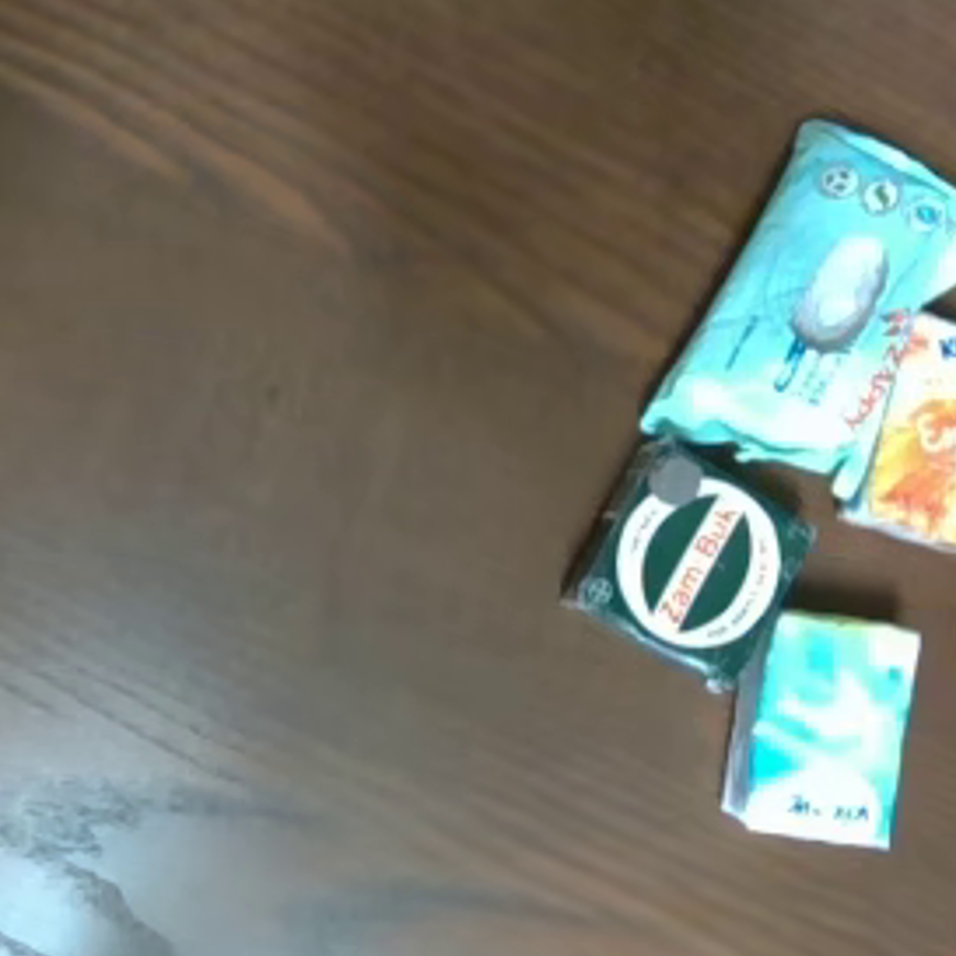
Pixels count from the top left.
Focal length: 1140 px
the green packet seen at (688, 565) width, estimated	0.067 meters.
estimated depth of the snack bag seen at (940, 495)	0.381 meters.
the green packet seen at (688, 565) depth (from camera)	0.377 meters.
